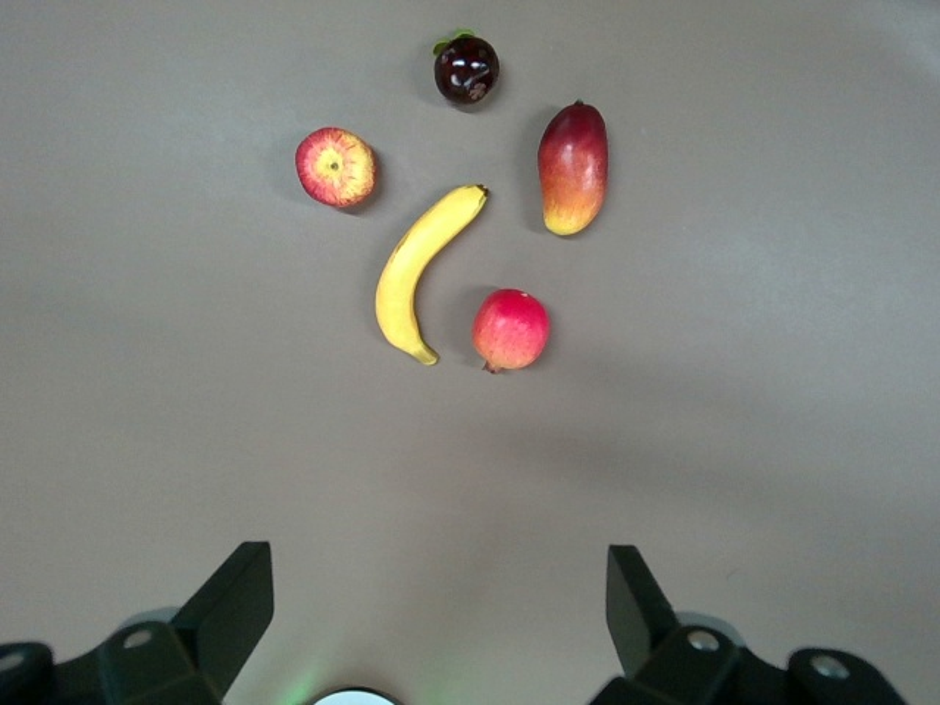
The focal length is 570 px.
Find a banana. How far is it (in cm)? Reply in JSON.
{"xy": [456, 212], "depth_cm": 55.9}
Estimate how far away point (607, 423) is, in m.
0.64
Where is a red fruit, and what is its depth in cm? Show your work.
Location: (510, 323)
Edges: (511, 290), (511, 369)
Apparent span = 369 − 290 = 79 px
Actual span ≈ 7.8 cm
Depth = focal length × actual span ÷ apparent span = 570 × 7.8 ÷ 79 = 56.3 cm
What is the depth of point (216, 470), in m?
0.65
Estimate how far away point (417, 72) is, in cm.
56.9
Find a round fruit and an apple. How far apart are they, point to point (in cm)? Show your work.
Round fruit: at (467, 62), depth ≈ 52.1 cm
Apple: at (334, 157), depth ≈ 52.4 cm
Difference across the image ≈ 15.1 cm
Depth difference = 52.4 − 52.1 = 0.3 cm
Distance = √(difference across the image² + depth difference²) = √(15.1² + 0.3²) = 15.1 cm
